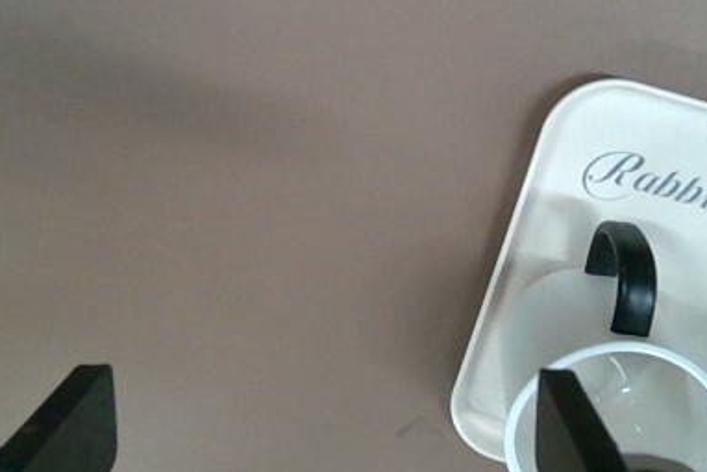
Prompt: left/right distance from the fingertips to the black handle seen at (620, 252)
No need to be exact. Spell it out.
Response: Twelve centimetres right

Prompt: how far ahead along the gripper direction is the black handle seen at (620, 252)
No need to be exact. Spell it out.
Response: Fourteen centimetres

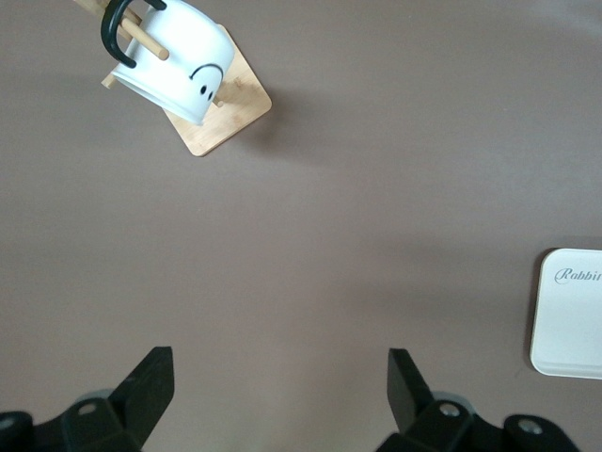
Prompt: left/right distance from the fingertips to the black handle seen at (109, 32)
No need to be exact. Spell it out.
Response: Fifteen centimetres left

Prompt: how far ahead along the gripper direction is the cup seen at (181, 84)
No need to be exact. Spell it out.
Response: Eighteen centimetres

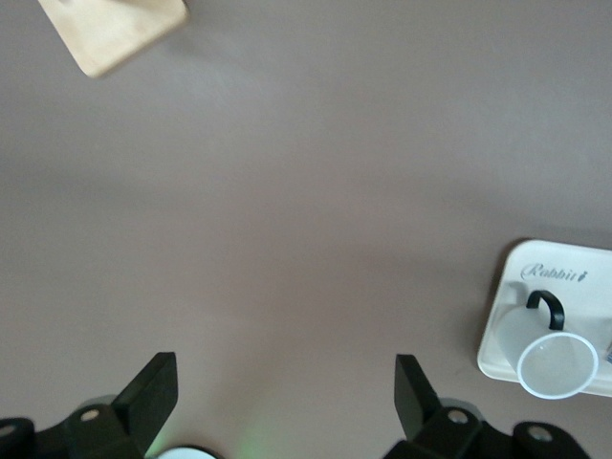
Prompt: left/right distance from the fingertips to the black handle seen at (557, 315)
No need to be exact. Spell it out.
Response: Thirty-one centimetres right

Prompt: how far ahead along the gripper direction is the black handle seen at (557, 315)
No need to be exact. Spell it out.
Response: Twenty-eight centimetres

